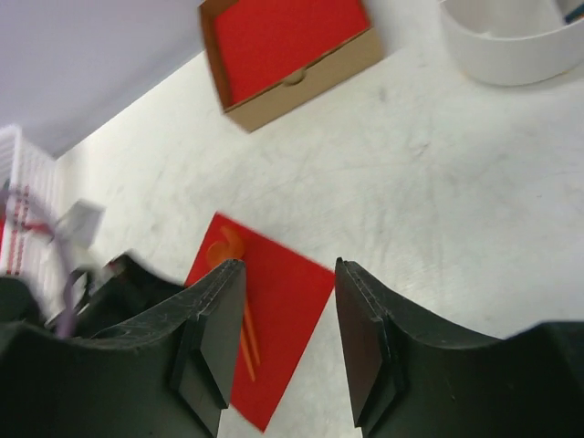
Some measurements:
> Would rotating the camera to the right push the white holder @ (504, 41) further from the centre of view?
no
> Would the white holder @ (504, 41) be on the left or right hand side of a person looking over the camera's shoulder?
right
